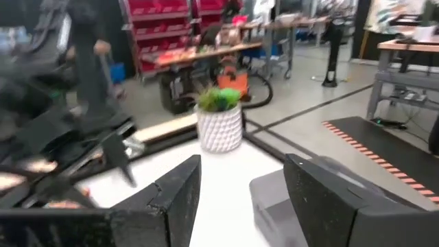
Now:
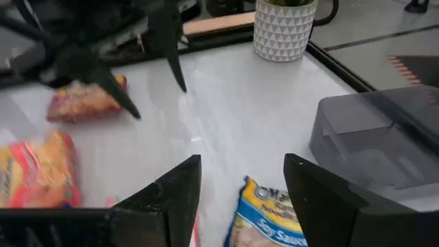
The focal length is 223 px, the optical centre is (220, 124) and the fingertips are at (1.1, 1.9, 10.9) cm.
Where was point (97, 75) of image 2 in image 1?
[68, 193]
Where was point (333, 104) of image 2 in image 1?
[260, 183]
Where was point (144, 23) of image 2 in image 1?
[99, 147]
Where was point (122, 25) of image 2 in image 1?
[83, 153]
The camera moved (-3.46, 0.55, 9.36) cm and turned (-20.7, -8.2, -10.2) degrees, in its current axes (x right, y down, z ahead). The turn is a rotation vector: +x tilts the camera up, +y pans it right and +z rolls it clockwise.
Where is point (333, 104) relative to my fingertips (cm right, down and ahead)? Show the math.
In image 1: (260, 183)
Lens distortion: small
Without the rotation = (260, 183) rotated by (20.7, 8.2, 10.2) degrees = (288, 111)
Parallax in x = 288 - 333 = -45 px
Pixels from centre = 288 - 220 = 68 px
Depth = (focal length · move right - pixels from centre · move ahead) / parallax = (223 · (-3.46) - 68 · 9.36) / (-45) = (-771.58 - 636.48) / (-45) = -1408.06 / (-45) = 31.3 cm
Right of the camera = (x - centre x) · depth / focal length = (333 - 220) · 31.3 / 223 = 15.9 cm
Down from the camera = (y - centre y) · depth / focal length = (104 - 124) · 31.3 / 223 = -2.8 cm
Offset = (right, down, depth) - fingertips = (15.9, -2.8, 31.3) - (1.1, 1.9, 10.9) = (14.8, -4.7, 20.4) cm
Between the fingers? no
